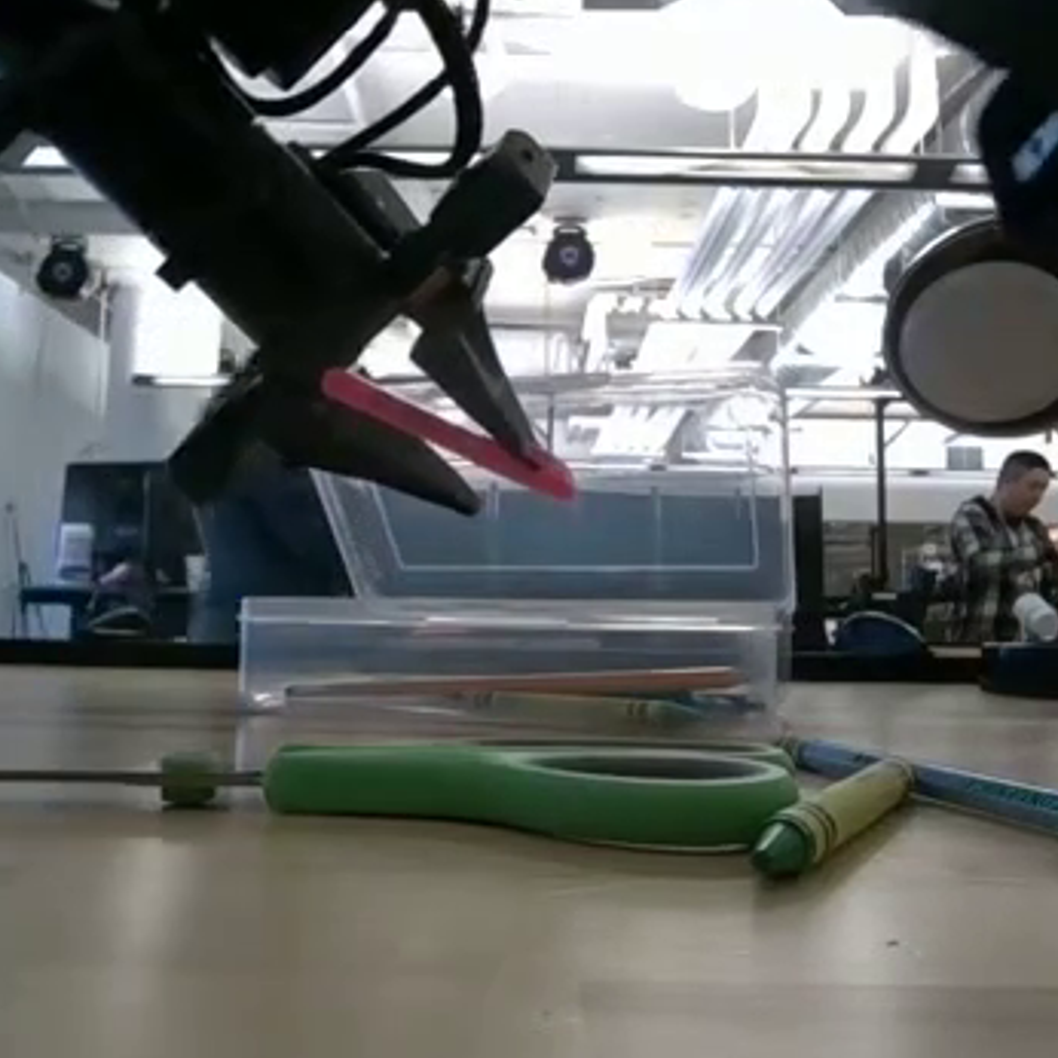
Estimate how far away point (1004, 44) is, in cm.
24.8
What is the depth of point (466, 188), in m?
0.308
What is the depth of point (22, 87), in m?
0.309
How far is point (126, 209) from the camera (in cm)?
33.0
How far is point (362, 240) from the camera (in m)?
0.345
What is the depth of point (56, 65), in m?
0.304
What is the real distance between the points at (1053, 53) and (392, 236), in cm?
21.3
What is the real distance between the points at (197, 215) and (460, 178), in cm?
8.7
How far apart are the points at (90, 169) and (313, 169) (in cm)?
7.6
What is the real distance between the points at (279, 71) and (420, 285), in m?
0.089
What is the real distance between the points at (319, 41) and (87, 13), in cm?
8.4
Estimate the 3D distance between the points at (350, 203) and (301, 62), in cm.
5.0
